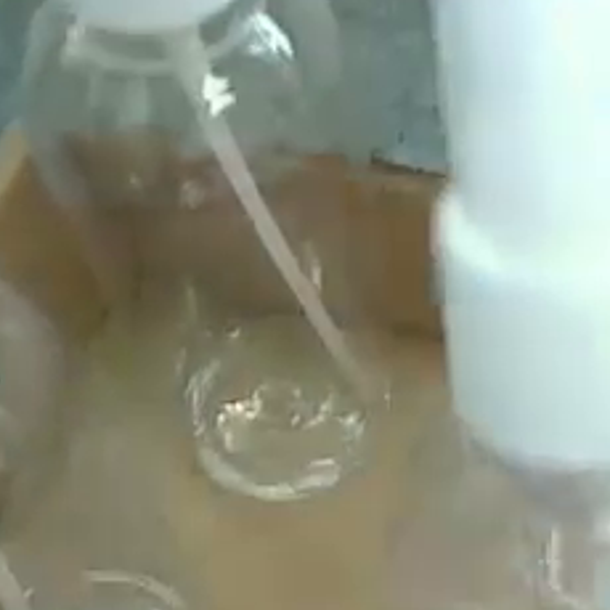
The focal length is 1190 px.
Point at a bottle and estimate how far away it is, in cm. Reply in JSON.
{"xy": [186, 123], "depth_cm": 14.1}
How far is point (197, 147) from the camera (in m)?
0.144
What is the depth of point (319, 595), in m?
0.203
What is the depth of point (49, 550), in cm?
14.1
